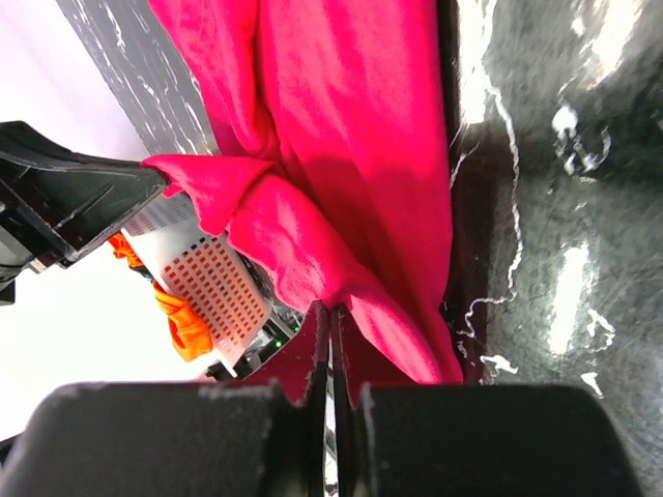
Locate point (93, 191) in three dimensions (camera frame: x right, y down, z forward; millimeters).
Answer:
(-165, -42, 274)

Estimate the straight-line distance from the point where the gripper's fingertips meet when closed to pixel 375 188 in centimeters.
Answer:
5.2

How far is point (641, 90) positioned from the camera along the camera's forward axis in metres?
0.086

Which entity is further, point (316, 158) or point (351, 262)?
point (316, 158)

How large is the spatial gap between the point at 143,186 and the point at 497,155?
0.770 ft

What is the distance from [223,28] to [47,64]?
560 mm

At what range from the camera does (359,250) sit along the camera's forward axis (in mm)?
201

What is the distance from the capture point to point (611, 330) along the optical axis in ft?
0.431

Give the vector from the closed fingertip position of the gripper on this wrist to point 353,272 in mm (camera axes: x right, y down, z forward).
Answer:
(9, -12, 12)

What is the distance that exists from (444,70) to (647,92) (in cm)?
5.4

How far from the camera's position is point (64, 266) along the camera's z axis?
28.0 centimetres

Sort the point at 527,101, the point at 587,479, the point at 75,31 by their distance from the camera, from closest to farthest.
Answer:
1. the point at 587,479
2. the point at 527,101
3. the point at 75,31

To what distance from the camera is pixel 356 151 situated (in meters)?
0.163

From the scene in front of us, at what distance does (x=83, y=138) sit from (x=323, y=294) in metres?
0.660

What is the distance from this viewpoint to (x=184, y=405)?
0.033 metres

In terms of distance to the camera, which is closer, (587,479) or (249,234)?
(587,479)

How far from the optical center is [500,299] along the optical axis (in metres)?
0.168

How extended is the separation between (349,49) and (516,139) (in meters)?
0.063

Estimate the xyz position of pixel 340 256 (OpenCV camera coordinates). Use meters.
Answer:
(0.002, 0.001, 0.167)

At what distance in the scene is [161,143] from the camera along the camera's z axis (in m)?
0.543

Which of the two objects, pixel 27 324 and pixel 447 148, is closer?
pixel 447 148

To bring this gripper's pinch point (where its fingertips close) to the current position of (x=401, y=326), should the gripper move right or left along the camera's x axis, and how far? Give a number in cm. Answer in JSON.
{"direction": "right", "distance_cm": 2.9}

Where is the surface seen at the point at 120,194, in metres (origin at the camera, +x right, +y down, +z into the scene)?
(-0.147, -0.040, 0.276)

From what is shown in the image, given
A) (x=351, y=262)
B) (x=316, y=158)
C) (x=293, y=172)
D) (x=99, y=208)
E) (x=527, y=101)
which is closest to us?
(x=527, y=101)

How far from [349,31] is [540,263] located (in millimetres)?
101

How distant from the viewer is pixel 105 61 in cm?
50.9

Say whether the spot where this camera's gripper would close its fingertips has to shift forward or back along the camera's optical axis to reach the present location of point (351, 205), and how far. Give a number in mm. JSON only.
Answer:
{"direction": "forward", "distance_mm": 43}
